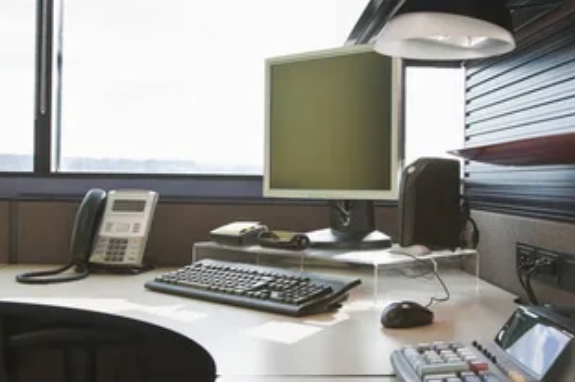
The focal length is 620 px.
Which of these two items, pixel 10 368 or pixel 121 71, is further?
pixel 121 71

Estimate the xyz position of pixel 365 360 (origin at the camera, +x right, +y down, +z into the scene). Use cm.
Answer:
(11, 25, 90)

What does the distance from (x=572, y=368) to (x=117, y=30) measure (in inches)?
78.5

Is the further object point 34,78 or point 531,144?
point 34,78

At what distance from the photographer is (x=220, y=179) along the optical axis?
2.15 m

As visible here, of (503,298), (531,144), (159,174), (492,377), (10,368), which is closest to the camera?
(492,377)

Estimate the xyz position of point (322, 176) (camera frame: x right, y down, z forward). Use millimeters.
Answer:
(96, -40, 1658)

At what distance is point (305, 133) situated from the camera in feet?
5.55

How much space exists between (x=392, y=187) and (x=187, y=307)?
57cm

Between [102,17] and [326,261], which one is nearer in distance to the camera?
[326,261]

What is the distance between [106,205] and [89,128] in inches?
20.3

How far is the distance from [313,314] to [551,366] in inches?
21.7

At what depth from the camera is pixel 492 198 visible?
5.01 feet

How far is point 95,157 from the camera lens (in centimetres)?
223

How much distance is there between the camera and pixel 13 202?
2.03 m

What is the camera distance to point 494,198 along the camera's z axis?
1516 mm

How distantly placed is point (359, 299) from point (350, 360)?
0.44m

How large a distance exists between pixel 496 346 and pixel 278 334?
37 cm

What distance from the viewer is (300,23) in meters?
2.23

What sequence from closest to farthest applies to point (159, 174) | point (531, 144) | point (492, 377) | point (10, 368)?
point (492, 377) → point (531, 144) → point (10, 368) → point (159, 174)

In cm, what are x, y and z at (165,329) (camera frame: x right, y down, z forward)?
(-22, 25, 113)

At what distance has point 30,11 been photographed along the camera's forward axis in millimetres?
2232

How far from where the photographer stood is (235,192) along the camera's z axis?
7.08 feet
